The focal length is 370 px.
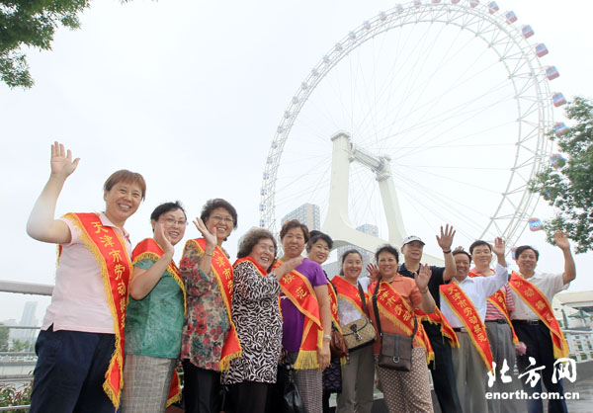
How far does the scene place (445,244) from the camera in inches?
111

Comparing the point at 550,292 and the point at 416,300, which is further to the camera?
the point at 550,292

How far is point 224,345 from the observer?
1878 mm

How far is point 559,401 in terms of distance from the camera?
309 cm

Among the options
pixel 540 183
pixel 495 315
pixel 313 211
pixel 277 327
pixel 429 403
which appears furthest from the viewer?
pixel 313 211

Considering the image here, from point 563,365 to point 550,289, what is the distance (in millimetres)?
654

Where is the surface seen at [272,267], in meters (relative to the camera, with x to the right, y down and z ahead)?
(-0.16, 0.40, 2.44)

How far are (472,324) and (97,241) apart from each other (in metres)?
2.77

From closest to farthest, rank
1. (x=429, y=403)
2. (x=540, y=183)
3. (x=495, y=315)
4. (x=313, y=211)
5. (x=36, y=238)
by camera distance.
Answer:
(x=36, y=238), (x=429, y=403), (x=495, y=315), (x=540, y=183), (x=313, y=211)

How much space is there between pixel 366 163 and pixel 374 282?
15386mm

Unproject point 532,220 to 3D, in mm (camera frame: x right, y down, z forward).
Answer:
(9965, 606, 15711)

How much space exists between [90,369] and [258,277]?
875 mm

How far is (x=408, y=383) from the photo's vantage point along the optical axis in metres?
2.50

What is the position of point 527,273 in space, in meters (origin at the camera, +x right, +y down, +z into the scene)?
(2.21, 0.64, 3.55)

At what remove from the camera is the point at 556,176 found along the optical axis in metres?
9.10

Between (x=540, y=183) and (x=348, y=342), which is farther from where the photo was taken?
(x=540, y=183)

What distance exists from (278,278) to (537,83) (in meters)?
17.0

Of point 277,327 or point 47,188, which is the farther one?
point 277,327

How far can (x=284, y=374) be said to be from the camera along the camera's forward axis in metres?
2.15

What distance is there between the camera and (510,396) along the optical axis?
9.96 feet

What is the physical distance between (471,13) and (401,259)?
11381mm

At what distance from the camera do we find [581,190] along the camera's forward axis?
8.32m

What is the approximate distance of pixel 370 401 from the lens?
2.70m
